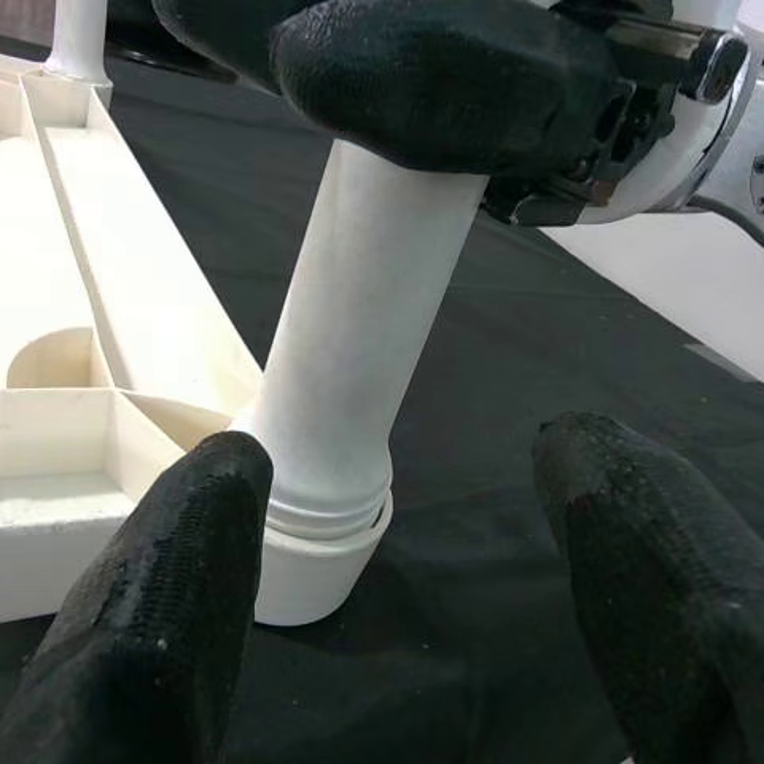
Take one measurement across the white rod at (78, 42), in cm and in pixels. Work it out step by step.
Actual size ≈ 3.9 cm
Opposite edges: (53, 42), (104, 42)
Size in the image = 104 - 53 = 51 px
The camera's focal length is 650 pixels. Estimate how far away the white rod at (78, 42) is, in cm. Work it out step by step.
Depth = focal length × actual size / size in the image = 650 × 3.9 / 51 = 49.7 cm
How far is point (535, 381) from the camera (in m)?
0.404
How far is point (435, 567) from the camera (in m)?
0.229
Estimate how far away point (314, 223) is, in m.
0.160
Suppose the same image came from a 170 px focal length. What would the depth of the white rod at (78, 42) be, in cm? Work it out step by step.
Depth = focal length × actual size / size in the image = 170 × 3.9 / 51 = 13.0 cm
